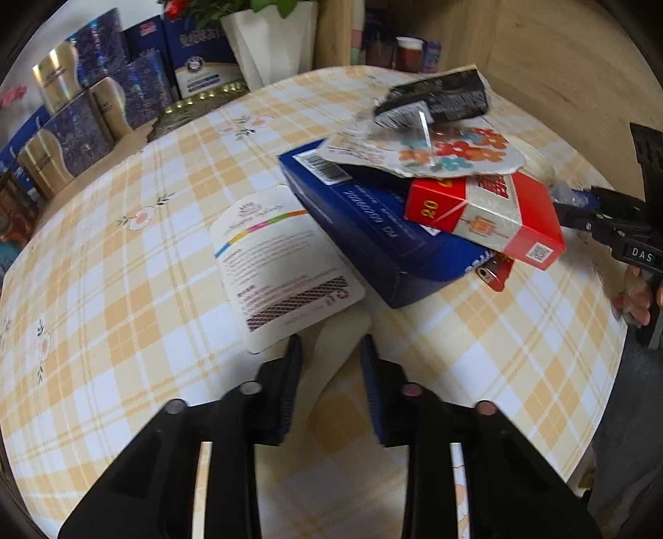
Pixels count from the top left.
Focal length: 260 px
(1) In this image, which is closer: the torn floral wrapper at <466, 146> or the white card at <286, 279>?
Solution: Of the torn floral wrapper at <466, 146> and the white card at <286, 279>, the one in front from the camera's view is the torn floral wrapper.
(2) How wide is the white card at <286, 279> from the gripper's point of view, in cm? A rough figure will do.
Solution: From the image, the width of the white card at <286, 279> is estimated at 7 centimeters.
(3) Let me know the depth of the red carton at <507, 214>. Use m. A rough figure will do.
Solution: From where the picture was taken, the red carton at <507, 214> is about 0.10 meters away.
